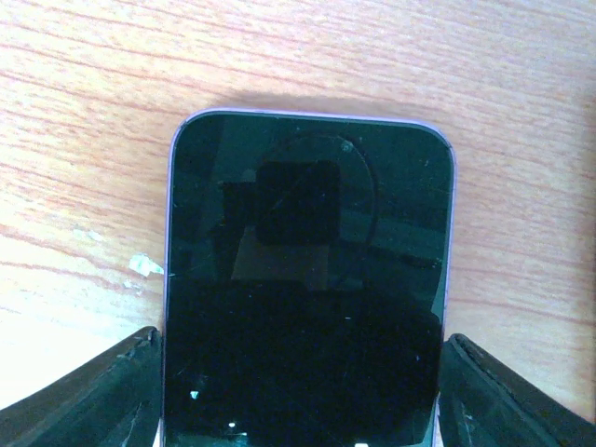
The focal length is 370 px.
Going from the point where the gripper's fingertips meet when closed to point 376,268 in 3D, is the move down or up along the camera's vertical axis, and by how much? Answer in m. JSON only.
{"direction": "up", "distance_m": 0.021}

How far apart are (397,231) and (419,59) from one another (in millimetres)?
50

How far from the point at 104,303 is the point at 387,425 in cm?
8.0

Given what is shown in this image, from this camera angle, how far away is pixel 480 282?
4.08 inches

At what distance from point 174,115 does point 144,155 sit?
0.013 metres

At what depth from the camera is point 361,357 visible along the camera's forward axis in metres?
0.090

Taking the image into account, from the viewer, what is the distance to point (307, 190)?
0.088 m

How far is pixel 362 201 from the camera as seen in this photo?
3.50 inches

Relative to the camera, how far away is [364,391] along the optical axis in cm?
9.0

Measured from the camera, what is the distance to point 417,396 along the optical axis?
0.091m

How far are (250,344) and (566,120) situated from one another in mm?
108

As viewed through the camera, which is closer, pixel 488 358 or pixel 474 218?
pixel 488 358

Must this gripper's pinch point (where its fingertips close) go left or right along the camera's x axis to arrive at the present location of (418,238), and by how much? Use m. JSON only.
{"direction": "right", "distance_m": 0.028}

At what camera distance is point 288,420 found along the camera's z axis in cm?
9.0

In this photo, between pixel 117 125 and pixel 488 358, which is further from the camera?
pixel 117 125

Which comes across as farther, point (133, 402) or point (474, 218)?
point (474, 218)

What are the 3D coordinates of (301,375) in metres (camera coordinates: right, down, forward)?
(0.001, 0.038, 0.090)

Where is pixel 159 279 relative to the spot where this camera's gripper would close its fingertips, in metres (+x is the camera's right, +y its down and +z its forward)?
(-0.039, -0.017, 0.002)

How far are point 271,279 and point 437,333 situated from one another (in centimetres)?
4.4

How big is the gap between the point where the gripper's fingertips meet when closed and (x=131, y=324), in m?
0.047

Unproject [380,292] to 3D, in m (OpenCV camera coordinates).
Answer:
(0.020, 0.018, 0.090)

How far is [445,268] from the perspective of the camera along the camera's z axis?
0.091 metres

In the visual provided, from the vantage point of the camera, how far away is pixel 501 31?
0.102 metres

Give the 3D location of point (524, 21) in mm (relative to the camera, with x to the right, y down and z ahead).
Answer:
(64, -57, 102)

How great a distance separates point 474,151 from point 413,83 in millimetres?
26
